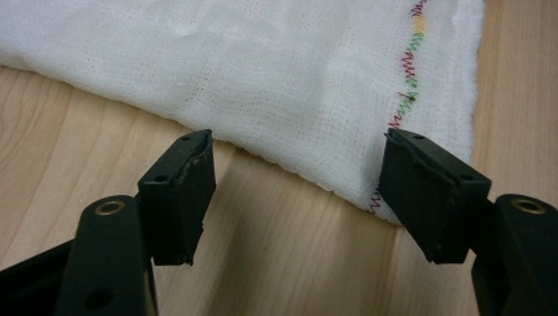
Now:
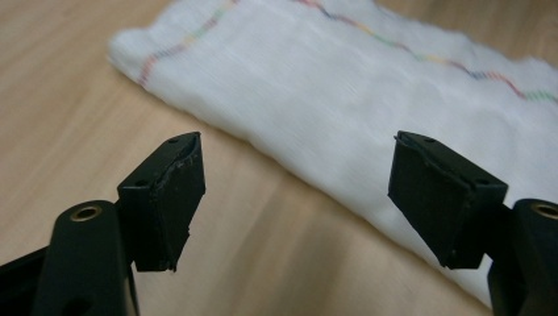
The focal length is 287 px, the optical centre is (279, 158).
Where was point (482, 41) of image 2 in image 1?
out of view
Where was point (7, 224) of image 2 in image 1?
out of view
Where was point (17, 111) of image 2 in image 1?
out of view
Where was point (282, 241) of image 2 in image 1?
hidden
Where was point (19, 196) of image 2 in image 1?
out of view
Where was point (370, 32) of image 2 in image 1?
out of view
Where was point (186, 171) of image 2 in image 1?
on the gripper
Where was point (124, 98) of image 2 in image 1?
out of view
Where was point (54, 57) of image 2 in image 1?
out of view
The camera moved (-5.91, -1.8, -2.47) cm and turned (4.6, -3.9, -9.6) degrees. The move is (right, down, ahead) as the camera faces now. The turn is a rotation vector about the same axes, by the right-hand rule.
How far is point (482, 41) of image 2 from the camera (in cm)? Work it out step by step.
Same point in image 1: out of view, so can't triangulate
Estimated depth ~ 18.8 cm
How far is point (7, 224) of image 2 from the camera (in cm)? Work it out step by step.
Same point in image 1: out of view, so can't triangulate
Estimated depth ~ 13.2 cm
